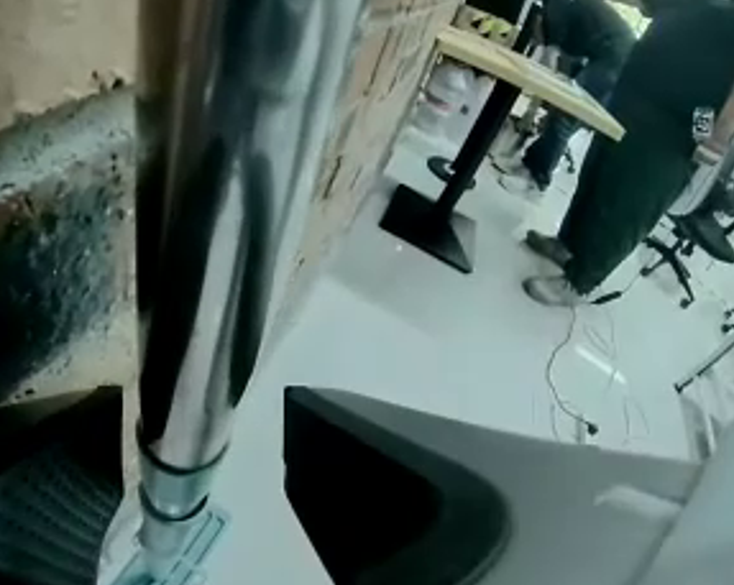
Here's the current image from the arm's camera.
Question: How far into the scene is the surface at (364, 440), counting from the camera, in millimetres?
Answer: roughly 73 mm

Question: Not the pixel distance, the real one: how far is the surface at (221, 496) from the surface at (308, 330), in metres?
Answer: roughly 0.508 m

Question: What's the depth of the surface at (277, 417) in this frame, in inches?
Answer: roughly 36.5 in

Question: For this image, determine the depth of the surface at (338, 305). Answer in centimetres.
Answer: roughly 123.6 cm

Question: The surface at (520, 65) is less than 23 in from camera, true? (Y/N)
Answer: N

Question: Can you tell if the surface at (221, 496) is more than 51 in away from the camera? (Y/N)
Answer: N

